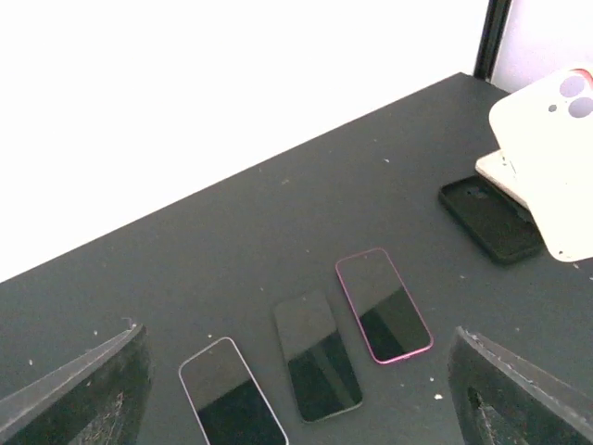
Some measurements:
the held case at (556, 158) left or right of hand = right
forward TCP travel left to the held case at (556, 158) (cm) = 22.9
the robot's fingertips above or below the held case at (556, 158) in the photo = below
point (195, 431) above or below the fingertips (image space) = below
